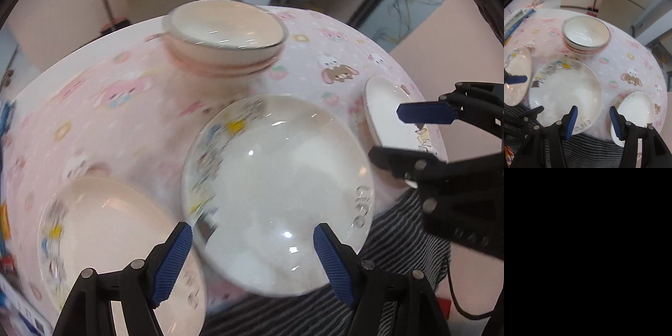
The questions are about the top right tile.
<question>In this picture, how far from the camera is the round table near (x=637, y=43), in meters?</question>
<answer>0.280 meters</answer>
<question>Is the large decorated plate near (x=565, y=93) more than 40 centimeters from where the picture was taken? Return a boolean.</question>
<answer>false</answer>
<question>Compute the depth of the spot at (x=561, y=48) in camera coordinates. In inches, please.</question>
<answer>9.1 inches</answer>
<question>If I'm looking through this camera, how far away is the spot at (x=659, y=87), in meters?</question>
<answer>0.274 meters</answer>
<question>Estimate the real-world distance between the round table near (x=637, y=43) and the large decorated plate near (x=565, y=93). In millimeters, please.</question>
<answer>367 millimeters</answer>
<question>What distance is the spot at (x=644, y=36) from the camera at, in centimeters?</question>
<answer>91.4 centimeters</answer>
